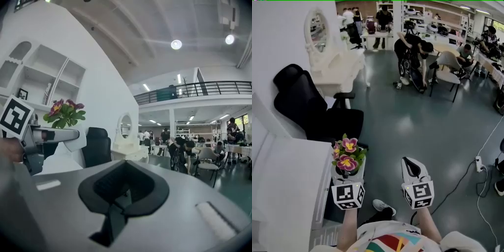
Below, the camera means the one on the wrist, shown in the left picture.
<question>Find the depth of the flowers near (64, 111). (Unit: m)</question>
<answer>About 0.17 meters.</answer>
<question>From this vantage point, how far off is point (171, 61)? (Unit: m)</question>
<answer>About 2.75 meters.</answer>
<question>Estimate depth: point (162, 115). (Unit: m)</question>
<answer>About 3.51 meters.</answer>
